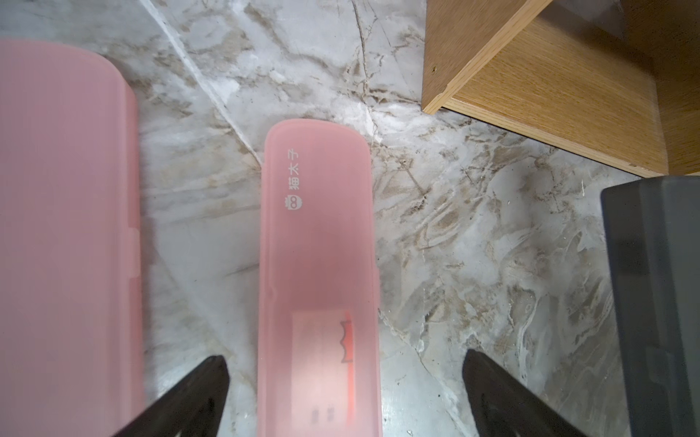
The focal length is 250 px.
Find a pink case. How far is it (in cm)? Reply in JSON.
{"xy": [319, 278], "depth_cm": 15.3}
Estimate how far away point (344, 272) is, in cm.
15.8
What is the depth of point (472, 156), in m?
0.226
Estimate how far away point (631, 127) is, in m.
0.266
